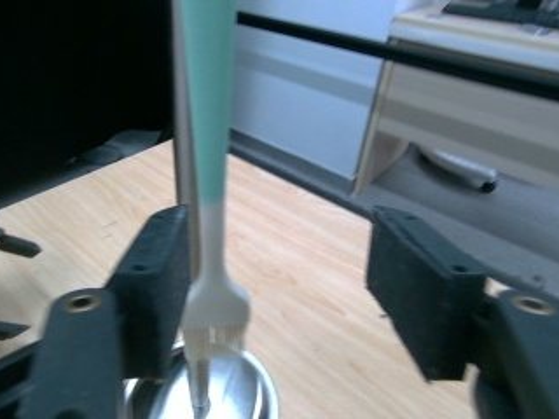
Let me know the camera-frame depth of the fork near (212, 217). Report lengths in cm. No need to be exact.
~11 cm
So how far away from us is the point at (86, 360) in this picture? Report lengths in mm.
~50 mm
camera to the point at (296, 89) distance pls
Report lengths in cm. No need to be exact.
~171 cm
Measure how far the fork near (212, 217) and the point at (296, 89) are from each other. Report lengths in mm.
~1695 mm
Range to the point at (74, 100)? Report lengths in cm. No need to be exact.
~156 cm
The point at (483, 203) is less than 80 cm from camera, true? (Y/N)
N
